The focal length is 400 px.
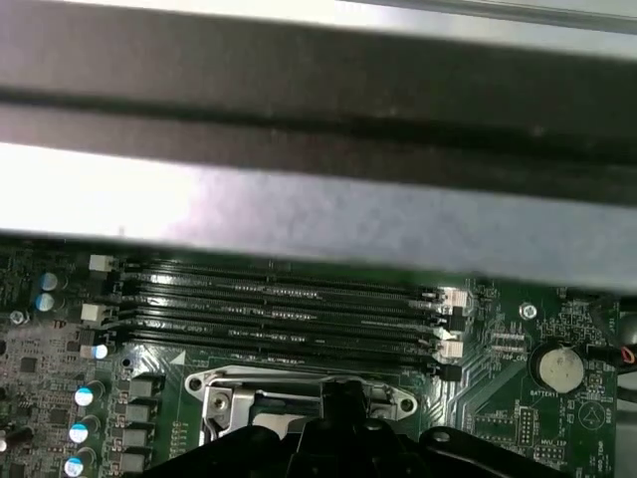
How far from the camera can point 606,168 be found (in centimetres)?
3.0

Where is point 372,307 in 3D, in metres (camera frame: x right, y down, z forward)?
(0.025, 0.029, 0.176)

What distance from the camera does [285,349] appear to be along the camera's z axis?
0.573 ft

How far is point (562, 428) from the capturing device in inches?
6.93

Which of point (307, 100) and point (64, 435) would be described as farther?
point (64, 435)

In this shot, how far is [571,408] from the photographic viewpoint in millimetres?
177

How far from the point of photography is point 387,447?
0.098 meters

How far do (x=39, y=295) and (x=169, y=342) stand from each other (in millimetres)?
61

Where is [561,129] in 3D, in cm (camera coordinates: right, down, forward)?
(1.9, -0.9, 3.0)

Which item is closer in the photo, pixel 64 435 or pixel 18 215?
pixel 18 215

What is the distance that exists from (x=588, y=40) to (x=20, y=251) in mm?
306

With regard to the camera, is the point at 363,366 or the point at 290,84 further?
the point at 363,366

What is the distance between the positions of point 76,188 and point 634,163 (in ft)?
0.142

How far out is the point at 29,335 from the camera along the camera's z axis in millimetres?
174

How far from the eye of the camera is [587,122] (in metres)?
0.030

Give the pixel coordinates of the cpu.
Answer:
[266, 423]

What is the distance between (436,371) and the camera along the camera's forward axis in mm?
162
